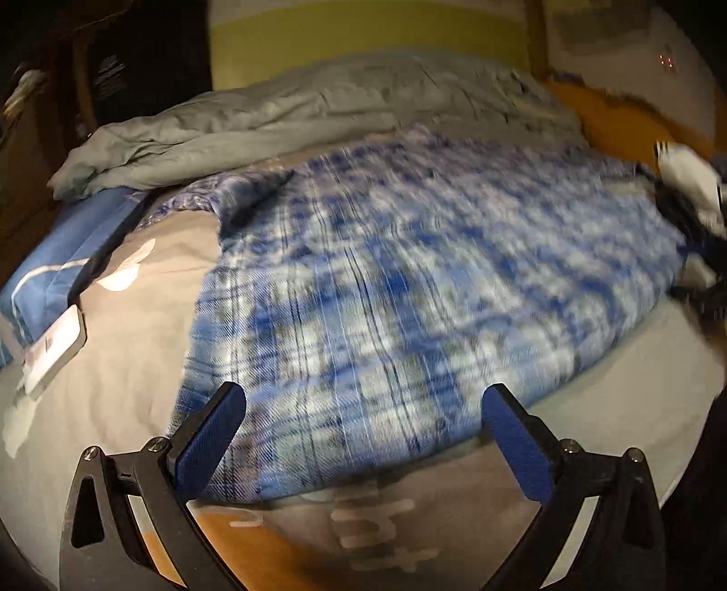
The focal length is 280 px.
**is pixel 553,269 further away than 0.4 meters from cam**
no

**Pixel 489,466 or pixel 328,237, farther from camera?**
pixel 328,237

**Determine whether pixel 416,379 or pixel 442,173 is closer to the camera.**
pixel 416,379

**What depth would a depth sensor at the camera report for pixel 424,182 (m)?**
0.352 meters

**Camera distance of pixel 238,463 (m)?**
0.114 meters

